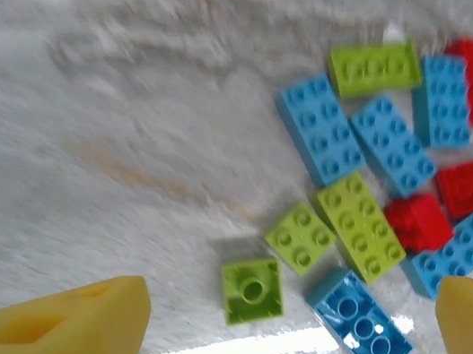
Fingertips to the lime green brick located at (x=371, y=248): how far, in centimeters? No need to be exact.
13 centimeters
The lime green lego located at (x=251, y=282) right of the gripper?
No
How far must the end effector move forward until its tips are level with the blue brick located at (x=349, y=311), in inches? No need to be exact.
3 inches
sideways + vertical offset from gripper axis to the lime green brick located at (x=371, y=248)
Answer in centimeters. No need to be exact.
Right by 5 centimeters, then down by 7 centimeters
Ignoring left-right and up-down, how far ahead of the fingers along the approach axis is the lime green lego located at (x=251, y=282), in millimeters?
78 millimeters
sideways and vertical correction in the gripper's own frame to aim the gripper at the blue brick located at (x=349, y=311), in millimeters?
Right by 35 millimeters, then down by 96 millimeters
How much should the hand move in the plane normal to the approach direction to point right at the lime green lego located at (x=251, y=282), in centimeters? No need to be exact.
Left by 2 centimeters, then down by 7 centimeters
